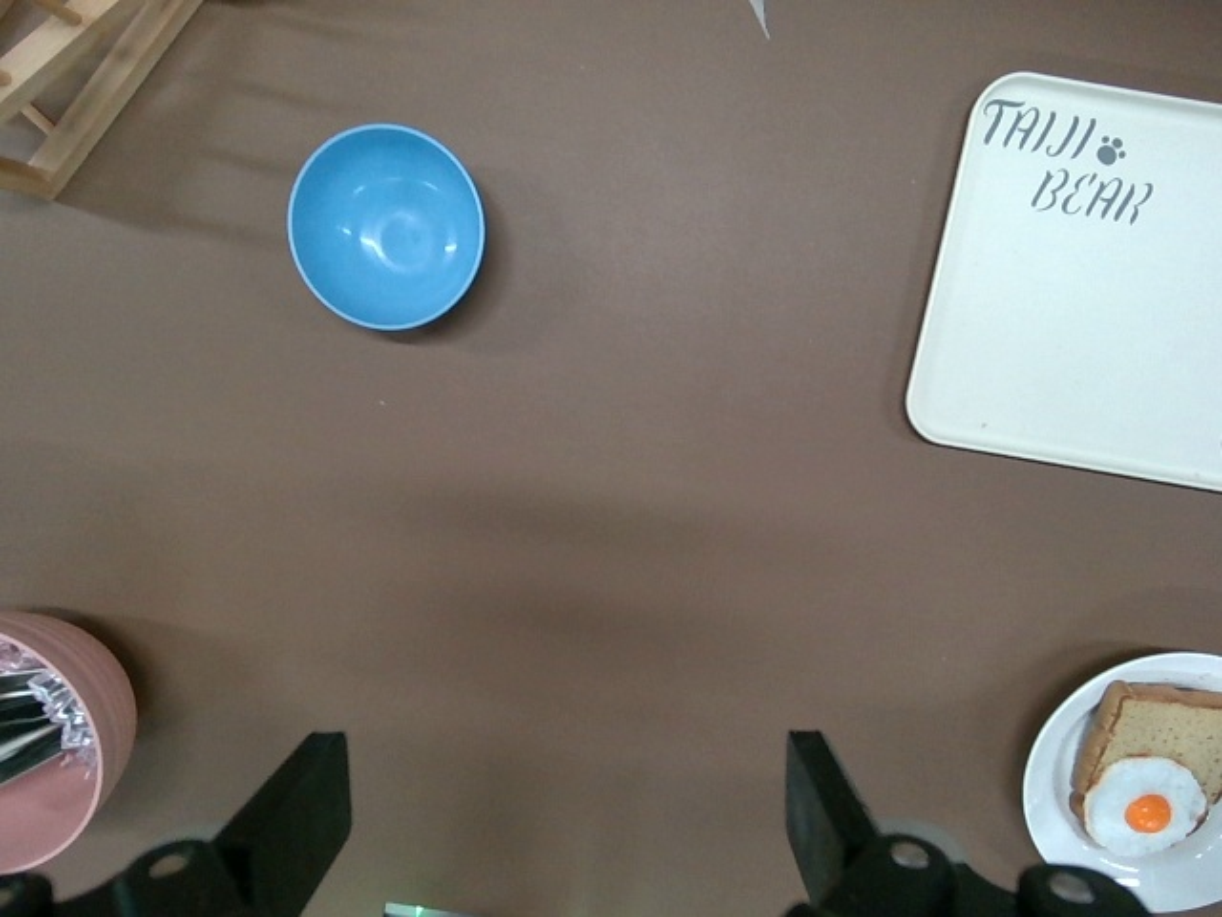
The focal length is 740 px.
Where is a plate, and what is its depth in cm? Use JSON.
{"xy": [1072, 342], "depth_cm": 54.7}
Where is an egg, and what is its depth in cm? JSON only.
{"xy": [1148, 803], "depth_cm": 56.6}
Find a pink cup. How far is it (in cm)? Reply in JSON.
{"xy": [52, 801], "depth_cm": 58.2}
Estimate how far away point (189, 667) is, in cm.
61.2
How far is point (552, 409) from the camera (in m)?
0.57
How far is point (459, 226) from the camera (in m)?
0.53
